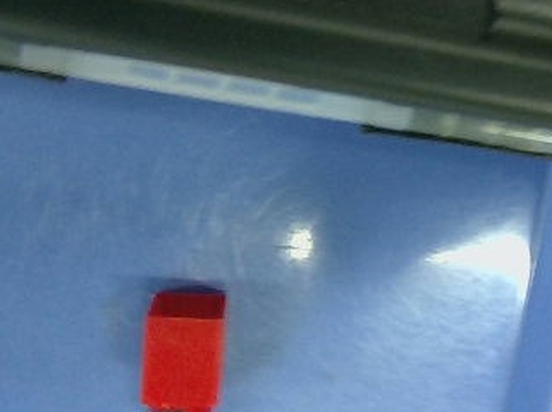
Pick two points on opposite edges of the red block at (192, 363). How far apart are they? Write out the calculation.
Real size ≈ 3.1 cm
Endpoints: (143, 361), (220, 365)
Apparent size = √((220 − 143)² + (365 − 361)²) = 77 px
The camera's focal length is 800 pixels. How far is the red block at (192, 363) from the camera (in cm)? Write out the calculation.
Distance = focal length × real size / apparent size = 800 × 3.1 / 77 = 32.2 cm
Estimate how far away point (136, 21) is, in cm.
16.5
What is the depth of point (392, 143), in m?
0.354
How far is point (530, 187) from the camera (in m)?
0.368
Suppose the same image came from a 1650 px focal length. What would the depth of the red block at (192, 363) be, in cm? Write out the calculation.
Distance = focal length × real size / apparent size = 1650 × 3.1 / 77 = 66.4 cm
